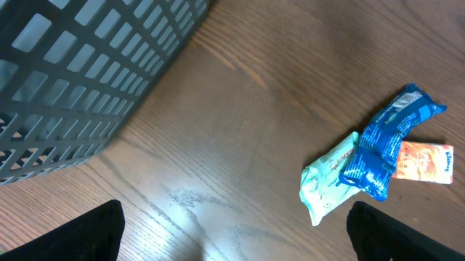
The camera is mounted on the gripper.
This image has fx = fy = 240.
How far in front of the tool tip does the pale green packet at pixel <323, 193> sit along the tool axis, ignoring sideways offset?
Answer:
18.4 cm
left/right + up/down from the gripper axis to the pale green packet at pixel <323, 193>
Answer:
right by 12.4 cm and down by 14.8 cm
